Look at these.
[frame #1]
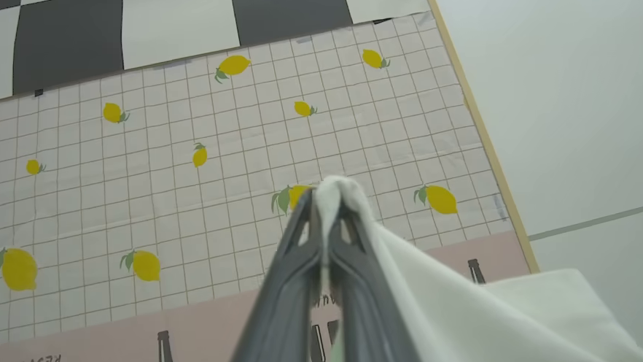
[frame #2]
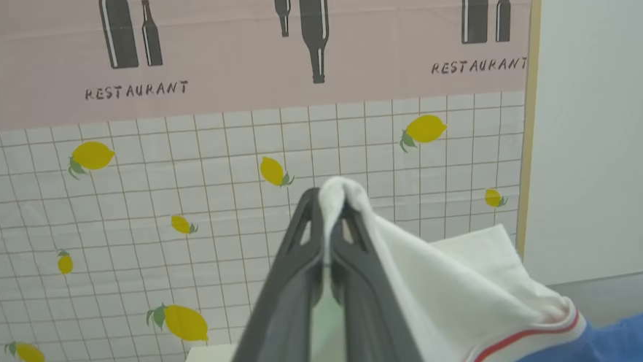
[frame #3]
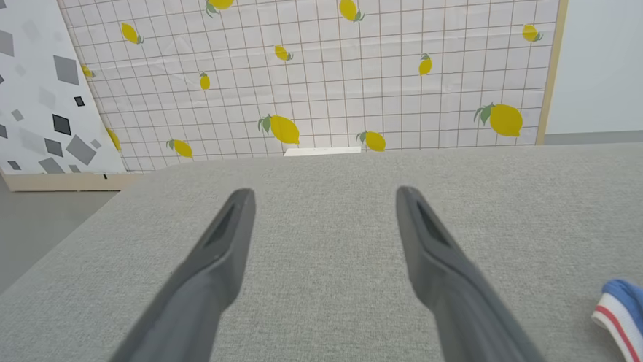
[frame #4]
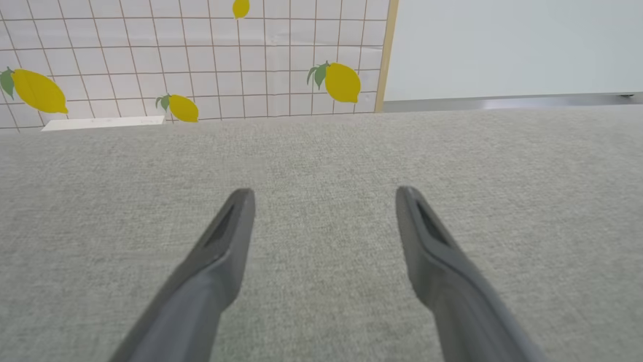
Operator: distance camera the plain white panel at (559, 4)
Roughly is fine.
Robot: Estimated at 96 centimeters.
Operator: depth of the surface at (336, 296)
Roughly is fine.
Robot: Somewhere near 12 centimeters.
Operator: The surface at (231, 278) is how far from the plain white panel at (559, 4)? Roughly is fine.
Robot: Roughly 122 centimeters in a straight line.
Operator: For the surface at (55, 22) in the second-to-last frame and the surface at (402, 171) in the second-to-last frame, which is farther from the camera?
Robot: The surface at (55, 22) in the second-to-last frame is the more distant one.
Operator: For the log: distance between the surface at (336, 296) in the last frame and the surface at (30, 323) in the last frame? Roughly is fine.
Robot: Roughly 10 centimeters.
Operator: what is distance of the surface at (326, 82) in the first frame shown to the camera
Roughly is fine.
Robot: About 61 centimeters from the camera.
